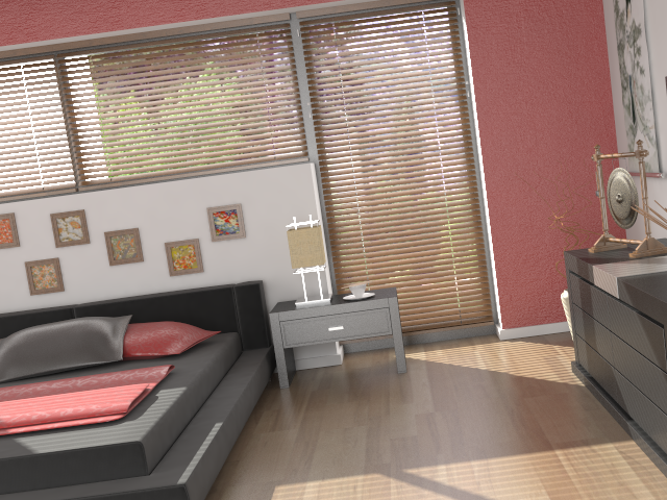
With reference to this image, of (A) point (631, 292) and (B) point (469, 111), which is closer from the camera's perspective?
(A) point (631, 292)

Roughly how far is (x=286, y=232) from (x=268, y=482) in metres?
2.15

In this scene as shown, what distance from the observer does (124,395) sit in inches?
149

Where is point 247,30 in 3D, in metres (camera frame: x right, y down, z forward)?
(-0.51, -1.31, 5.62)

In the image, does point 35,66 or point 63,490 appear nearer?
point 63,490

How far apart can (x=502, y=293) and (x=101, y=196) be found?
2.43 metres

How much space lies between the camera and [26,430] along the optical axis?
3538mm

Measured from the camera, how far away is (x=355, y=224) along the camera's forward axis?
18.6ft

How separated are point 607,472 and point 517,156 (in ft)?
8.74

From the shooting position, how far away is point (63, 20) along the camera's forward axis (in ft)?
18.0

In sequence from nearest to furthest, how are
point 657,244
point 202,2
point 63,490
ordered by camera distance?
point 63,490 → point 657,244 → point 202,2

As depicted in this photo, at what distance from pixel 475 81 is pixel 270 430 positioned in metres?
2.41

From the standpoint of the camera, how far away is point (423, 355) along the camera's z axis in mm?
5388

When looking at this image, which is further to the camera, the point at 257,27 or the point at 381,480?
the point at 257,27

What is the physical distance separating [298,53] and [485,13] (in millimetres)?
1141

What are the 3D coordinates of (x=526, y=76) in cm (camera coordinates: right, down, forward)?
(113, -101, 537)

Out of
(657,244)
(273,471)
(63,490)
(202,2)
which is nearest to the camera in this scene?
(63,490)

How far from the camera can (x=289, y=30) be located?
5.60 meters

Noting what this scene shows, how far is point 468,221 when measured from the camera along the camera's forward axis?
5.63 meters

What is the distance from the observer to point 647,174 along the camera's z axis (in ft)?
15.4

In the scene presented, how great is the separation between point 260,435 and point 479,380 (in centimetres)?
116

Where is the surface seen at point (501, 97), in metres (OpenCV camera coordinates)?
(0.99, -0.89, 5.39)

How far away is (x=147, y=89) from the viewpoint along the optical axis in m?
5.74
